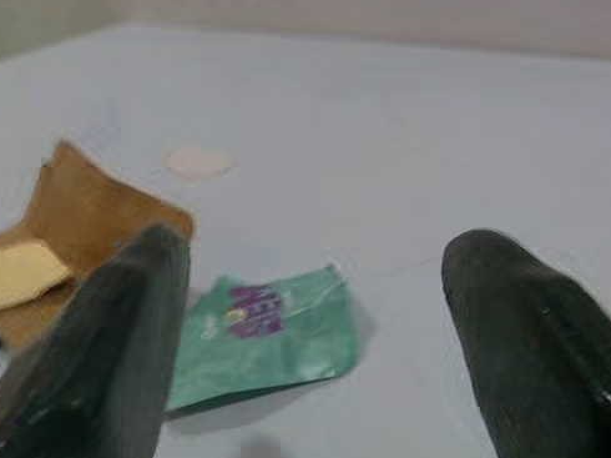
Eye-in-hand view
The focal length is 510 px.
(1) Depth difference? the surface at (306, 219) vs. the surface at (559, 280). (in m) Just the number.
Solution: 0.223
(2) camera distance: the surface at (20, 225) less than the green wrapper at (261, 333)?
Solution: no
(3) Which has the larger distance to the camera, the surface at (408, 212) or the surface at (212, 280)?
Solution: surface at (408, 212)
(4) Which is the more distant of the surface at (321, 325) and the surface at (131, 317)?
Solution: surface at (321, 325)
